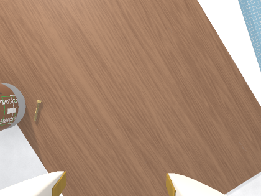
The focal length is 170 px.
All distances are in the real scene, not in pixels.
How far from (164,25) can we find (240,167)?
0.220 m

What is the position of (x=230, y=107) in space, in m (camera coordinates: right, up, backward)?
(0.135, -0.013, -0.228)

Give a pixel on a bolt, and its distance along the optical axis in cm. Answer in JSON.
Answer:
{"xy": [37, 109], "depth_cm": 21.6}

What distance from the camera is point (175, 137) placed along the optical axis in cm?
22.7

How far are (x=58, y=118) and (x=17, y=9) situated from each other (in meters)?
0.153

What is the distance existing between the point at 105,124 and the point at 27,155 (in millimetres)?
114

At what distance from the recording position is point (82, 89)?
221 mm

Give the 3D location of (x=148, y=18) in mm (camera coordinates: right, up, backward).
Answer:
(23, 106, -219)

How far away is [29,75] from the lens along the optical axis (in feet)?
0.714

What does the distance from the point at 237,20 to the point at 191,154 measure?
0.628 ft

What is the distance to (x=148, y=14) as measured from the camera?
218mm

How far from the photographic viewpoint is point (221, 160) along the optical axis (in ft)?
0.757

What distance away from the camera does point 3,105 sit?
18.0cm

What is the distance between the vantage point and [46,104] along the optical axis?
0.722 feet

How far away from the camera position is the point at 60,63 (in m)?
0.218
